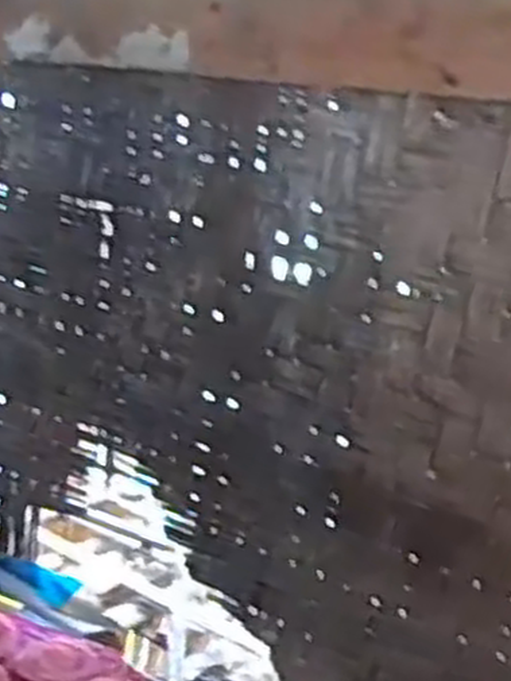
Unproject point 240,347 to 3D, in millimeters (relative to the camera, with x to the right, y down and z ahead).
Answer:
(-17, 8, 1094)

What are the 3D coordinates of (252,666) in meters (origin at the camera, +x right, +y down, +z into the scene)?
(-0.002, 0.409, 1.196)

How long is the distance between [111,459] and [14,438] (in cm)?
15.3

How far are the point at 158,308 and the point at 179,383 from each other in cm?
9.1

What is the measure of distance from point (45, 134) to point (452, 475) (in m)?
0.62

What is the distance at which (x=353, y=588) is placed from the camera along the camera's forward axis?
1.03 m

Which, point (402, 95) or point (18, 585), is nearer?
point (402, 95)

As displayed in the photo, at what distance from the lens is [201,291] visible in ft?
3.63

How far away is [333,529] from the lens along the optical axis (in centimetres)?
104.0

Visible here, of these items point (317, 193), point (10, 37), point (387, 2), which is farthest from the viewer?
point (10, 37)

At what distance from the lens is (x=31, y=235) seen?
1.23 meters

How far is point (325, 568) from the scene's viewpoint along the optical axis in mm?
1052

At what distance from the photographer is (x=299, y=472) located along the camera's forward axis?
1.05 m

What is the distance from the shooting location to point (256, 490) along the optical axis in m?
1.10

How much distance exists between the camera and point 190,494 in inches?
45.43

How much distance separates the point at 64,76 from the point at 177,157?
0.566 feet

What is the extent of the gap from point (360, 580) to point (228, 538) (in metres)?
0.17

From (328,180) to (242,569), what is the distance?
442 millimetres

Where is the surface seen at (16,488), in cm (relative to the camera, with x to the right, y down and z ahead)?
(-34.0, 21.0, 135.6)

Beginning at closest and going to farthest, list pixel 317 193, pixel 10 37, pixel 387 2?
pixel 387 2 → pixel 317 193 → pixel 10 37

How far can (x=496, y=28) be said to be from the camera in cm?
81.4

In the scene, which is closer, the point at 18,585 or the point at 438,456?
the point at 438,456
